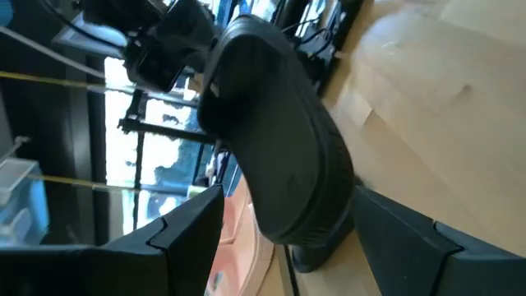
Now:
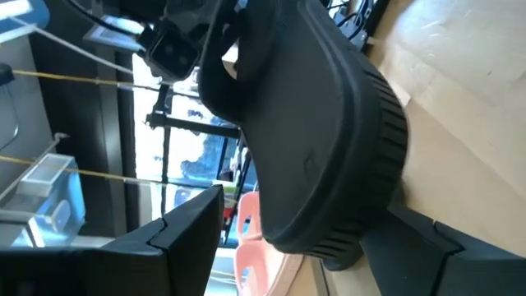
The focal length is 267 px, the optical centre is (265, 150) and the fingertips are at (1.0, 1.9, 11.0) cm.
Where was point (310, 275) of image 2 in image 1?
[278, 276]
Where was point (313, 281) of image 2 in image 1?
[280, 282]
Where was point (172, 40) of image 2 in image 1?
[155, 55]
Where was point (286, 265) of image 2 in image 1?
[255, 267]
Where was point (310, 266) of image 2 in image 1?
[278, 268]
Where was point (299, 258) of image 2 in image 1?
[268, 261]
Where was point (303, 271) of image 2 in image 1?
[272, 273]
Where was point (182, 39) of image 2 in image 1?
[166, 54]
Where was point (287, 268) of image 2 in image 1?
[256, 270]
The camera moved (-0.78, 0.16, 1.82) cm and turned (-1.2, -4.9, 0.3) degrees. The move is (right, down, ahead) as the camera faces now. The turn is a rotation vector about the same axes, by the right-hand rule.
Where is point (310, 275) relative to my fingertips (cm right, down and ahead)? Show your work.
In image 1: (278, 276)
Lens distortion: small, but there's too little parallax to triangulate reliably
Depth ≈ 30.1 cm
Right of the camera = (x - centre x) × depth / focal length = (310 - 265) × 30.1 / 267 = 5.1 cm
Down from the camera = (y - centre y) × depth / focal length = (275 - 150) × 30.1 / 267 = 14.1 cm
Offset = (right, down, depth) - fingertips = (5.1, 14.1, 30.1) - (1.0, 1.9, 11.0) = (4.1, 12.2, 19.1) cm
Would the fingertips close on that exact spot? no
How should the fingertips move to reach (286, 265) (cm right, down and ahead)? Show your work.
In image 1: (255, 267)
Lens distortion: small
With the camera's turn undone = (255, 267) rotated by (1.2, 4.9, -0.3) degrees = (278, 260)
Shift in x = 278 - 286 = -8 px, too small to triangulate
Depth ≈ 31.6 cm
Right of the camera = (x - centre x) × depth / focal length = (286 - 265) × 31.6 / 267 = 2.5 cm
Down from the camera = (y - centre y) × depth / focal length = (265 - 150) × 31.6 / 267 = 13.6 cm
Offset = (right, down, depth) - fingertips = (2.5, 13.6, 31.6) - (1.0, 1.9, 11.0) = (1.5, 11.7, 20.6) cm
Would the fingertips close on that exact spot? no
